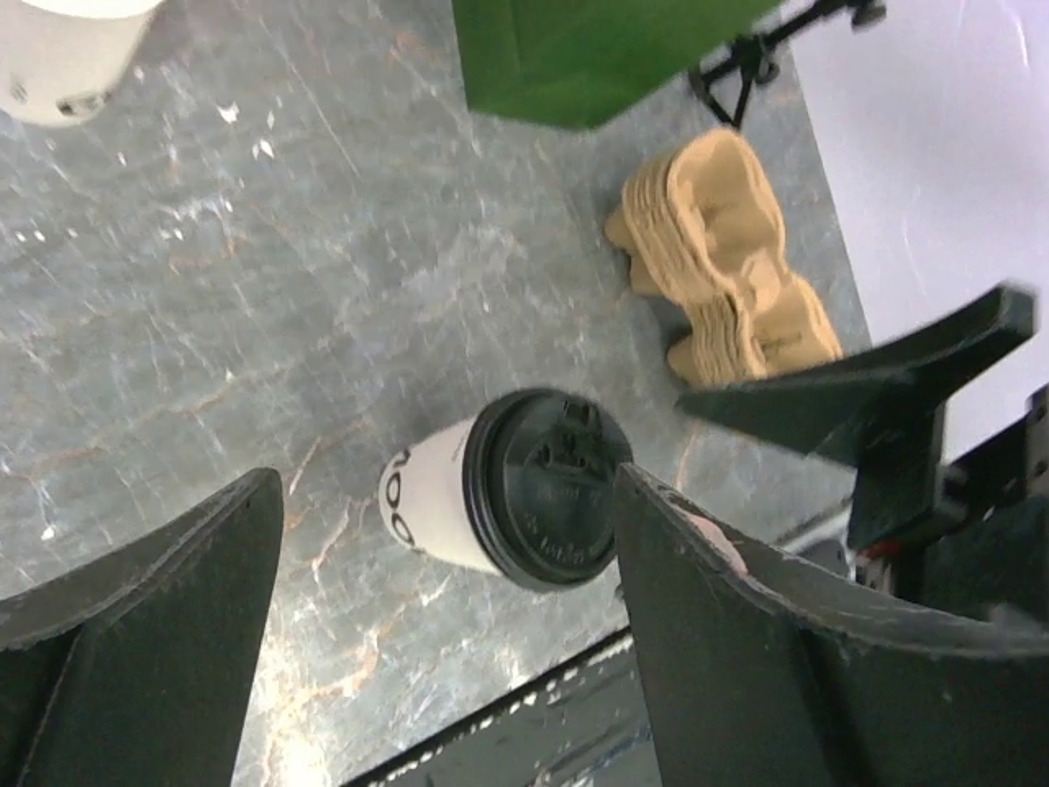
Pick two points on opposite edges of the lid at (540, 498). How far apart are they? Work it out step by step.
Real size: about 8.3 cm
Edges: (525, 586), (560, 392)
Apparent size = sqrt((560 - 525)^2 + (586 - 392)^2) = 197 px
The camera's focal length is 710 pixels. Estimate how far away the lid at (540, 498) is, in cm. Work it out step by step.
Distance from the camera = focal length * real size / apparent size = 710 * 8.3 / 197 = 29.9 cm
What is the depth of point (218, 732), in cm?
10.5
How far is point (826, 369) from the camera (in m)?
0.27
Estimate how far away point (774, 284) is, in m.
0.48
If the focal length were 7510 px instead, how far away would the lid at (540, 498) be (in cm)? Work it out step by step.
Distance from the camera = focal length * real size / apparent size = 7510 * 8.3 / 197 = 316.4 cm
